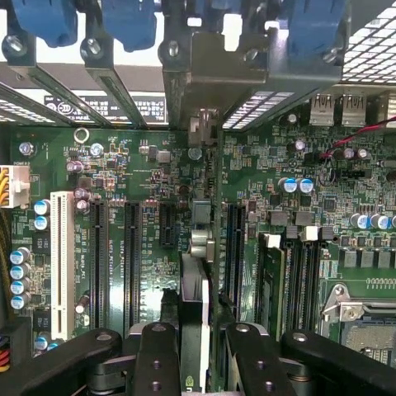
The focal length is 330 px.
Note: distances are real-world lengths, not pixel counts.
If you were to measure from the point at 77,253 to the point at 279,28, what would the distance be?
0.162 m

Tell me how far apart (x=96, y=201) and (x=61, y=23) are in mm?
126

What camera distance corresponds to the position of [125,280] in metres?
0.196

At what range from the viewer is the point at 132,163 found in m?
0.192

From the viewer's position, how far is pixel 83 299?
19.1 cm

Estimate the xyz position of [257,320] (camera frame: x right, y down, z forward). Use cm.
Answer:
(3.6, 7.5, 20.0)

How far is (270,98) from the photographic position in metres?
0.110

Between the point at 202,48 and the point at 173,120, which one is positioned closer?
the point at 202,48

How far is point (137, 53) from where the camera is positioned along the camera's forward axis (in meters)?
0.084

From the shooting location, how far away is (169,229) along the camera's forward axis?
193mm

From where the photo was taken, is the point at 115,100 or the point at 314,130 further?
the point at 314,130

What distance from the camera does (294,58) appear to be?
8.6 centimetres

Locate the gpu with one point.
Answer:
(194,322)

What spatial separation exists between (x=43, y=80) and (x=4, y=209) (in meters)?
0.115

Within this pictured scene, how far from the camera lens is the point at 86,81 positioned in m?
0.101

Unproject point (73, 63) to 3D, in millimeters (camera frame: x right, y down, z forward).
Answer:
(-34, -36, 86)

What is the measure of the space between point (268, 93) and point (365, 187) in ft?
0.424

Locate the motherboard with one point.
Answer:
(140, 165)
